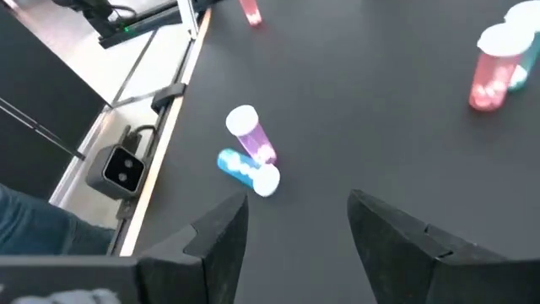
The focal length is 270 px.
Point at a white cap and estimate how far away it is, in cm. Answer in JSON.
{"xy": [242, 117], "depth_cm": 22.6}
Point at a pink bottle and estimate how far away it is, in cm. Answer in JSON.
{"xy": [504, 41], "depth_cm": 17.5}
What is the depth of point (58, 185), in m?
1.86
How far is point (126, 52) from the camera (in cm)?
290.0
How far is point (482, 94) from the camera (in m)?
0.21
